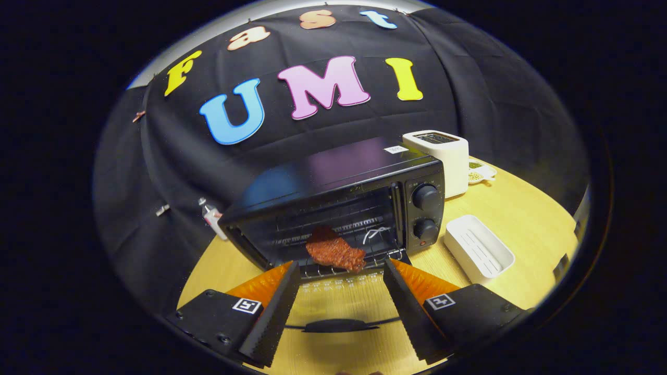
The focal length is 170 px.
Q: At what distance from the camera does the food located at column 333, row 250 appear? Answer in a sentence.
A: The depth is 22.2 centimetres.
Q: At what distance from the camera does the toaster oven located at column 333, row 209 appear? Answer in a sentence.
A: The depth is 38.6 centimetres.
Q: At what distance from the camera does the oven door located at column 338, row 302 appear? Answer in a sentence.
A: The depth is 21.6 centimetres.
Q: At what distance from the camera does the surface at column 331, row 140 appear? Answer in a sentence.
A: The depth is 71.4 centimetres.
